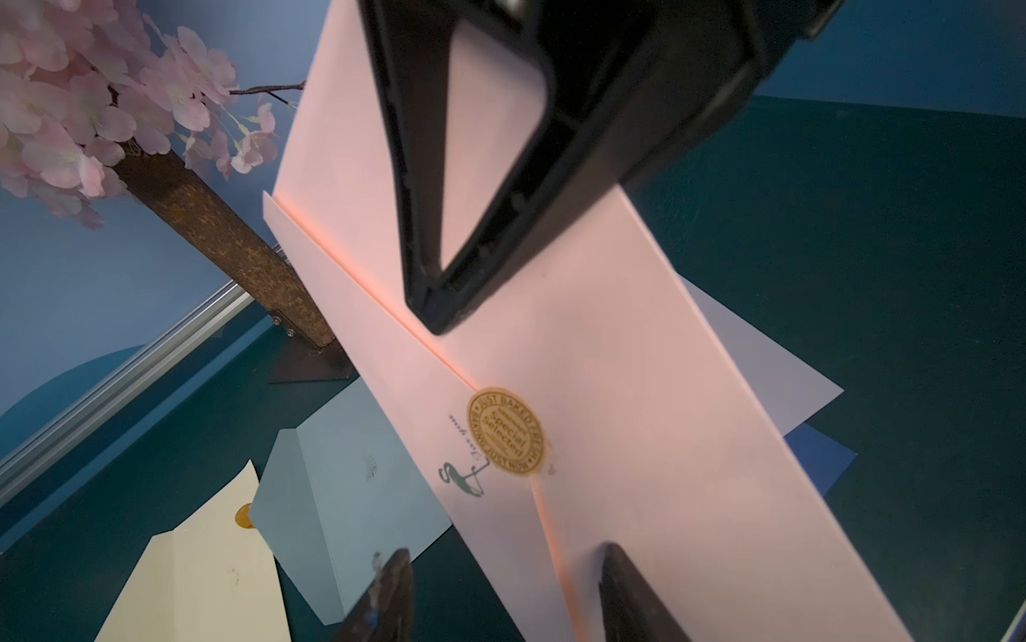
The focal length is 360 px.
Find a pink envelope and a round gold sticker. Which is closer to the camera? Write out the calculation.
Pink envelope: pixel (611, 389), depth: about 8.3 cm
Round gold sticker: pixel (505, 431), depth: about 10.9 cm
Compare the depths: 8.3 < 10.9
Closer: pink envelope
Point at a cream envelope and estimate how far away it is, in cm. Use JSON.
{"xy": [194, 583], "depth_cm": 35.3}
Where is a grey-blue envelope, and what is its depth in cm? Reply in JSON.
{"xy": [343, 488], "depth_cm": 35.5}
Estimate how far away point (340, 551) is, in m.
0.324
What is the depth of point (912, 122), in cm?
36.4
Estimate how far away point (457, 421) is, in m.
0.121
